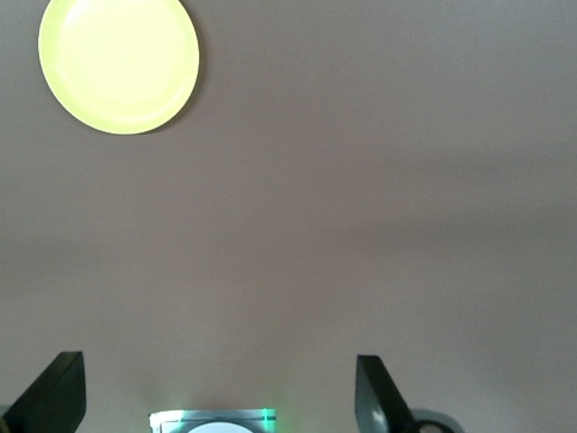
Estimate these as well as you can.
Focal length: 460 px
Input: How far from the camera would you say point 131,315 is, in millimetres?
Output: 654 millimetres
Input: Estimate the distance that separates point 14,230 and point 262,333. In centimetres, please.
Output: 37.3 centimetres
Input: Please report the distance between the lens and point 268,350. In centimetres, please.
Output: 69.0 centimetres
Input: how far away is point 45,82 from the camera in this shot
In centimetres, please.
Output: 53.7 centimetres
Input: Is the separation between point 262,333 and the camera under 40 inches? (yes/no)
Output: yes
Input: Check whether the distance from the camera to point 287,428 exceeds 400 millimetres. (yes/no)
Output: yes
